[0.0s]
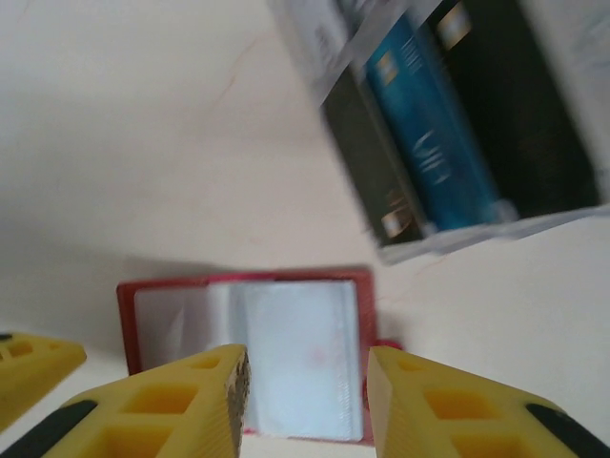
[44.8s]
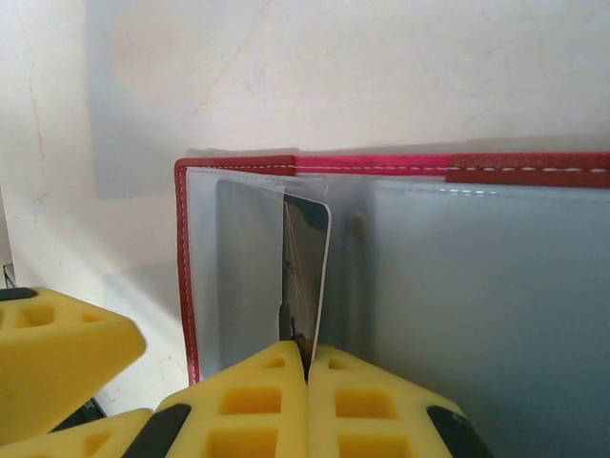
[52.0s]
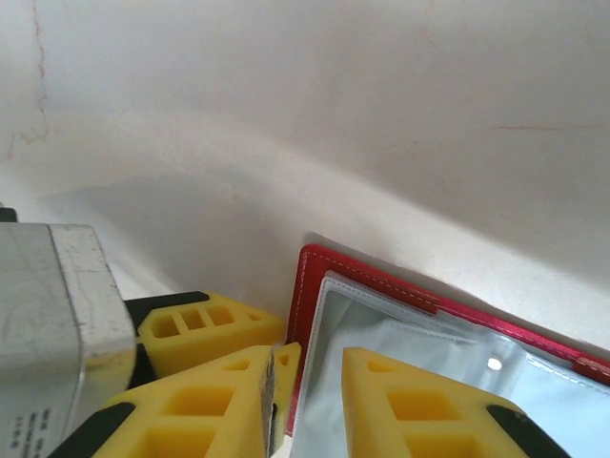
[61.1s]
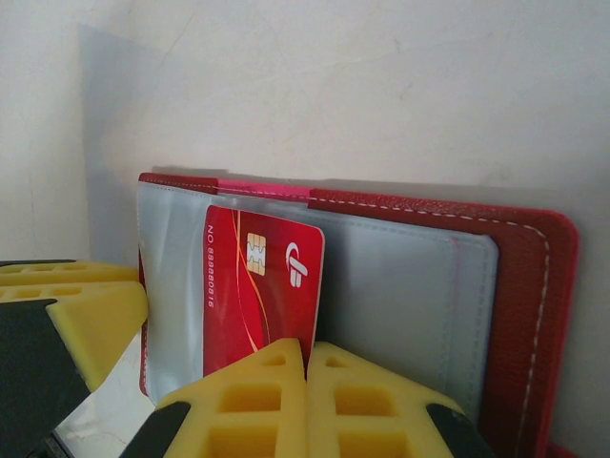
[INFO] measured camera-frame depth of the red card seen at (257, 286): 4 inches.
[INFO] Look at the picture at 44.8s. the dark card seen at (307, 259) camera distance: 3 inches.
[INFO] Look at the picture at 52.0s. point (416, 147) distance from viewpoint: 5 inches.
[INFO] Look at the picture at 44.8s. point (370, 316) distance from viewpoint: 3 inches.
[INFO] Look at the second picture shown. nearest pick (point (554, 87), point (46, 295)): Point (554, 87).
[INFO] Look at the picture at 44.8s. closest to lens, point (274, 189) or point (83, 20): Point (274, 189).
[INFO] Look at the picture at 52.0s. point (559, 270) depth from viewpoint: 4 inches.
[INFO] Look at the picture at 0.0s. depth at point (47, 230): 10 inches.
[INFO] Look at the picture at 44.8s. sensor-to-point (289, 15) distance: 4 inches.
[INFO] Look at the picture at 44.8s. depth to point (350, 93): 3 inches.
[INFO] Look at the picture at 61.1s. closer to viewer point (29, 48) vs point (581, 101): Point (581, 101).
